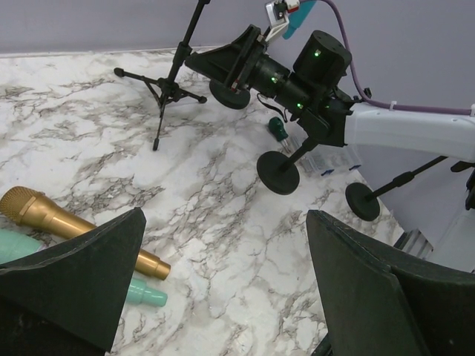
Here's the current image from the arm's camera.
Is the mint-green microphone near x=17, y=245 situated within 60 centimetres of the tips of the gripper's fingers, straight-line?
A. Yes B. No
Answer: A. Yes
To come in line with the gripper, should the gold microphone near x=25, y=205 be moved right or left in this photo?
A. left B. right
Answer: B. right
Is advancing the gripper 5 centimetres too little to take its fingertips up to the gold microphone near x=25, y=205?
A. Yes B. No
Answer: A. Yes
